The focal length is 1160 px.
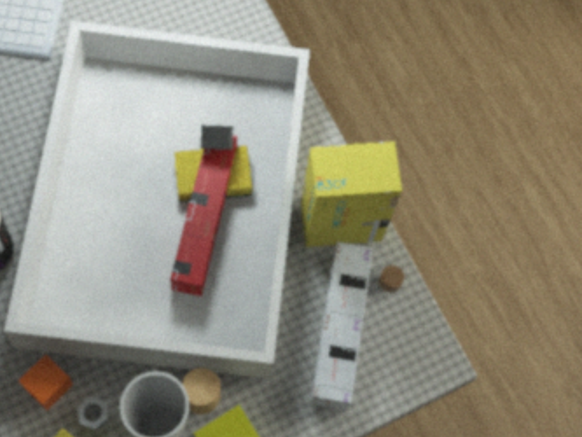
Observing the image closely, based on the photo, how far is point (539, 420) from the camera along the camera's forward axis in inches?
80.64

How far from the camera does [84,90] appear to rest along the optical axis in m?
1.49

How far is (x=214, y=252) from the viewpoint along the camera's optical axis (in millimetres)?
1420

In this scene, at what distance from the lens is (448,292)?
2.12 metres

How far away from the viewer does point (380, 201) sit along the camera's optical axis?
1310 millimetres

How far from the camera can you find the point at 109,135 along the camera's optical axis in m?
1.47

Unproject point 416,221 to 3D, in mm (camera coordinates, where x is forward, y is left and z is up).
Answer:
(2166, -234, -4)

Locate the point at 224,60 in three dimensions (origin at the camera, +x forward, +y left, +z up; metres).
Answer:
(1.471, 0.085, 0.202)

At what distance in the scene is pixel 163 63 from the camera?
149.8 centimetres

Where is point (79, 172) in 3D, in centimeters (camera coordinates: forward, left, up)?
(144.7, 26.4, 5.8)

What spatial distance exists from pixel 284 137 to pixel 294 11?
88.7 cm

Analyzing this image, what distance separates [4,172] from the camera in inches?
56.85

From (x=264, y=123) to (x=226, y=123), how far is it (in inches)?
1.94

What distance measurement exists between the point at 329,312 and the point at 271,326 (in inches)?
3.25

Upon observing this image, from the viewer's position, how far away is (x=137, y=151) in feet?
4.79

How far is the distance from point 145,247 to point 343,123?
0.89 m
